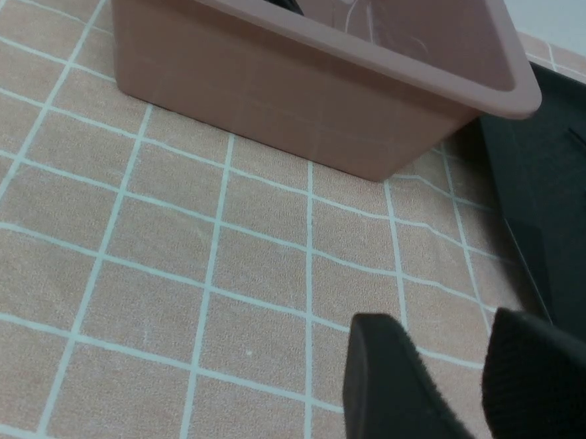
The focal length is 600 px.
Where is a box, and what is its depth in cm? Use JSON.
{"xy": [301, 88], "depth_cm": 28.6}
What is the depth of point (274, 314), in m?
0.26
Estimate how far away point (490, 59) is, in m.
0.32
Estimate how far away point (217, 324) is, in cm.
24.4
